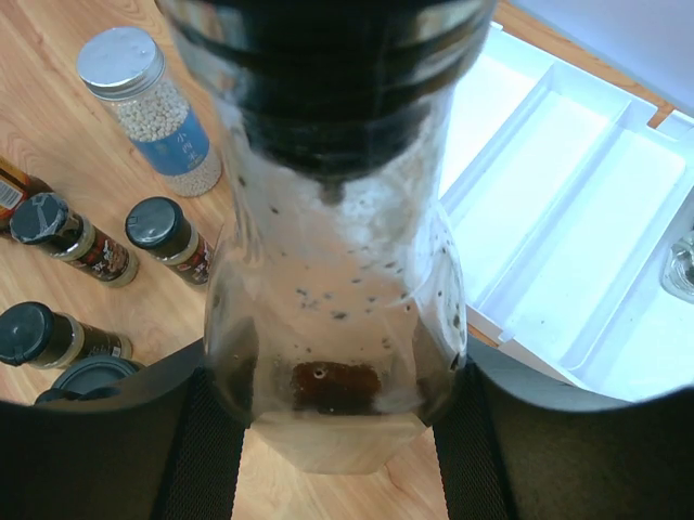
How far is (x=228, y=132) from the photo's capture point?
0.189ft

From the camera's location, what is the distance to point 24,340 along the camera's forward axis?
26.4cm

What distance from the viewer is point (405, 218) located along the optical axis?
0.219ft

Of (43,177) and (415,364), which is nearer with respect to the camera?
(415,364)

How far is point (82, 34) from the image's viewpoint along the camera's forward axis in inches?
20.31

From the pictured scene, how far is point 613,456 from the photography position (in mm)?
46

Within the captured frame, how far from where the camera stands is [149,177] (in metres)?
0.432

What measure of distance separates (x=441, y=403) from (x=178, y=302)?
1.098 ft

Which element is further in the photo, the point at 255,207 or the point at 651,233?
the point at 651,233

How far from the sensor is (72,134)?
0.458 m

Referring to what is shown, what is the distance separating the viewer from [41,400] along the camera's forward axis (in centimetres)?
21.0

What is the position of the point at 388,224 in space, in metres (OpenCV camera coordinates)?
(0.007, -0.005, 0.066)

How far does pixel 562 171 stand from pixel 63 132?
526mm

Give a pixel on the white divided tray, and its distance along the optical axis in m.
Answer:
[564, 207], 0.384 m

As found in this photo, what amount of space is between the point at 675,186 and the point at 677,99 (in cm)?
13.0

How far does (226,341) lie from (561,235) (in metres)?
0.366

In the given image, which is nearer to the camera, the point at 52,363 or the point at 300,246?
the point at 300,246

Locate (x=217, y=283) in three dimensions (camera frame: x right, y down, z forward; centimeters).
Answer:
(-2.6, 0.5, 8.7)
